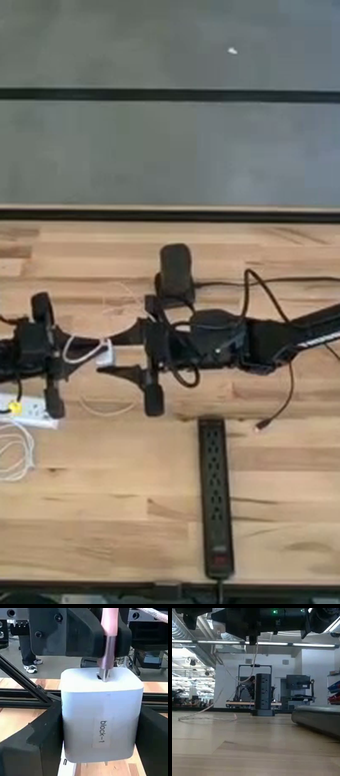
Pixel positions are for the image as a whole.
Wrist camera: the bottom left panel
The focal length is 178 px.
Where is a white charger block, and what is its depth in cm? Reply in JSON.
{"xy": [100, 715], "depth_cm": 8.5}
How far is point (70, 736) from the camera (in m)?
0.089
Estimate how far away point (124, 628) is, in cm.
8.2
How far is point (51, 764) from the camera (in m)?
0.072
